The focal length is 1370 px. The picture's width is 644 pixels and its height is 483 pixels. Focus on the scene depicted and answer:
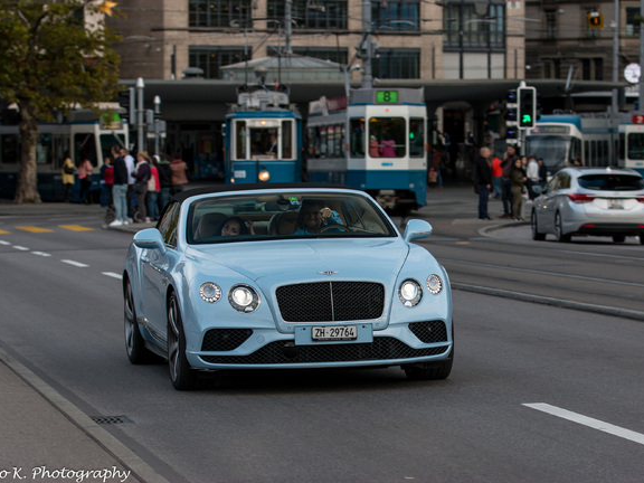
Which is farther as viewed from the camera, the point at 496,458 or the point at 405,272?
the point at 405,272

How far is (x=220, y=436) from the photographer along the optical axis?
24.3ft

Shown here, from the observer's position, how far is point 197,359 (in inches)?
342

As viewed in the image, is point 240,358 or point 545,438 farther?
point 240,358

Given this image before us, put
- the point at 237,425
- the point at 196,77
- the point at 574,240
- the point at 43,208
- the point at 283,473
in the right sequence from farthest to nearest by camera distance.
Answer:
the point at 196,77 → the point at 43,208 → the point at 574,240 → the point at 237,425 → the point at 283,473

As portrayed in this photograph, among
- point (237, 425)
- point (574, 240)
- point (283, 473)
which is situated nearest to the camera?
point (283, 473)

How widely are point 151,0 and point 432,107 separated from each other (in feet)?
58.0

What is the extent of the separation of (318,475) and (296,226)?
3.68 meters

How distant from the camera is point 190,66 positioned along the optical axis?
80.0 meters

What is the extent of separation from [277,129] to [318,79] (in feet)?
86.4

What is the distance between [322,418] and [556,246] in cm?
1801

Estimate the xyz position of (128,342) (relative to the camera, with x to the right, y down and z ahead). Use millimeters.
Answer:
(-1520, 793, 10789)

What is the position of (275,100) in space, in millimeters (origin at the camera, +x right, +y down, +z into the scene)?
(-1343, -4096, 39828)

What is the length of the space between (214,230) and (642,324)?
503cm

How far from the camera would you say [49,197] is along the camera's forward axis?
5116 cm

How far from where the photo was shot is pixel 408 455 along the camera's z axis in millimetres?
6785

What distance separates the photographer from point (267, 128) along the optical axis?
39.3m

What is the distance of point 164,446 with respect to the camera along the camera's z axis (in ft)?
23.5

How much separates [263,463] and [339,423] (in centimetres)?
115

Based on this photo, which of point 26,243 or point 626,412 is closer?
point 626,412

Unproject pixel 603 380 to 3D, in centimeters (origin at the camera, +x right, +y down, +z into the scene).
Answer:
(191, 95, 933)

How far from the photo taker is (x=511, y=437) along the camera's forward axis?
7.24 m

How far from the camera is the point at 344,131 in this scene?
37.3 metres
